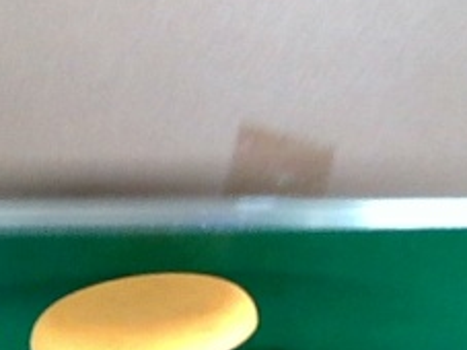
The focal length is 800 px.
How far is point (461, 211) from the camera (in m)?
0.236
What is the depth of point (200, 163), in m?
0.237
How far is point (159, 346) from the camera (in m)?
0.132
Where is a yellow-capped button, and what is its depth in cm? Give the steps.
Position in the image: (145, 334)
Edges: (31, 347), (256, 326)
Size in pixels = √((256 − 31)² + (347 − 326)²) = 226 px
True size ≈ 3.9 cm
Distance from the camera = focal length × true size ÷ size in pixels = 800 × 3.9 ÷ 226 = 13.8 cm
